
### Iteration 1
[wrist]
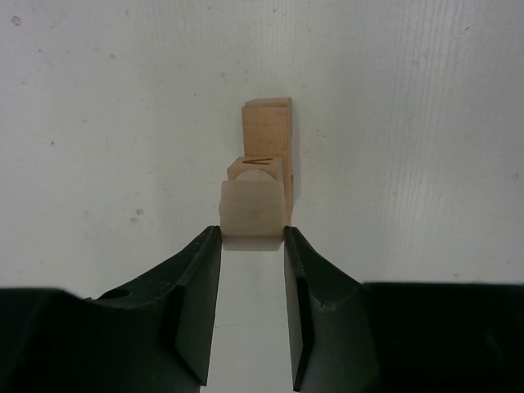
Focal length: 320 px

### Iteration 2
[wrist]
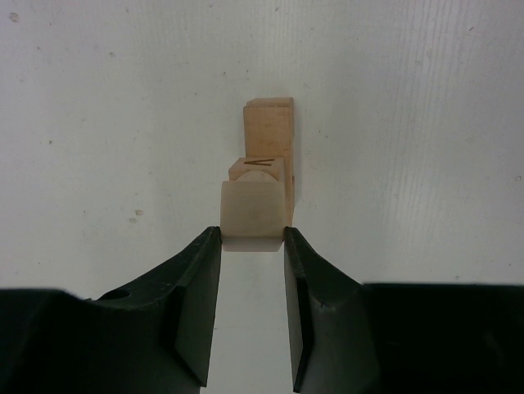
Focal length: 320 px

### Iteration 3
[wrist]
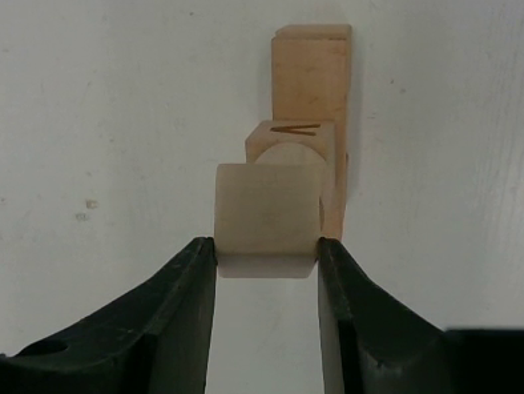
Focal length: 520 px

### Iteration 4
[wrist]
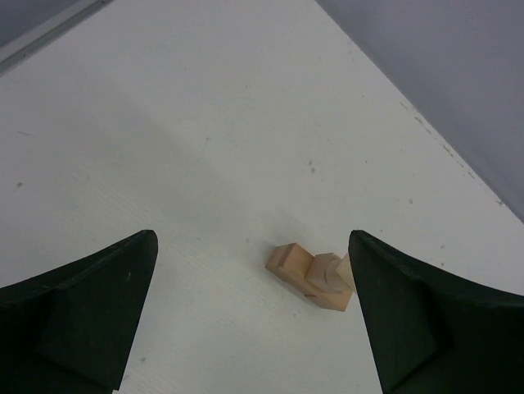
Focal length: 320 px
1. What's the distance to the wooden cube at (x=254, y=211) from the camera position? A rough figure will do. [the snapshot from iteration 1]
15 cm
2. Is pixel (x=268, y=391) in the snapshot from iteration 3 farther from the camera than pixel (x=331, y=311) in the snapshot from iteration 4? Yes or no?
no
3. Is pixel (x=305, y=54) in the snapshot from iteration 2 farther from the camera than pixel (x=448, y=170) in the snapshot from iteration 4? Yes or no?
no
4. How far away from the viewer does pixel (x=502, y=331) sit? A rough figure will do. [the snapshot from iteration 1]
3 cm
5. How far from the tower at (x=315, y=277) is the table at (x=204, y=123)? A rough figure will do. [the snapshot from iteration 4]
21 cm
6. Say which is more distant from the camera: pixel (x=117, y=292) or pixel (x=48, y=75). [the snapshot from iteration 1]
pixel (x=48, y=75)
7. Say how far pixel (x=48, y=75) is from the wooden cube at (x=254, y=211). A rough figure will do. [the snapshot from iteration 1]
23 cm
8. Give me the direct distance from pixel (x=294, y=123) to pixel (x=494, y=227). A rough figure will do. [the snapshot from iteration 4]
42 cm
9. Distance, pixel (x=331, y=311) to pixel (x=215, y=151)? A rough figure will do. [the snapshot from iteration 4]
23 cm
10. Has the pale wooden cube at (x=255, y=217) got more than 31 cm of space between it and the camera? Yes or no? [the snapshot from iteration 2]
no
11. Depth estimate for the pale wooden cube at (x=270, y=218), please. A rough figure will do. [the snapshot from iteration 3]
15 cm
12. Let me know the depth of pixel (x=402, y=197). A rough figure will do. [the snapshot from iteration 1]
25 cm
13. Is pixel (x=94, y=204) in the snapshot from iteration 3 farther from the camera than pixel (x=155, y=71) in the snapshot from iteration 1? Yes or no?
yes
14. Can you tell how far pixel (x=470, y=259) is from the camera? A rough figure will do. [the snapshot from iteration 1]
26 cm
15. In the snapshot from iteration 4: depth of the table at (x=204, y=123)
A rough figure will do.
37 cm
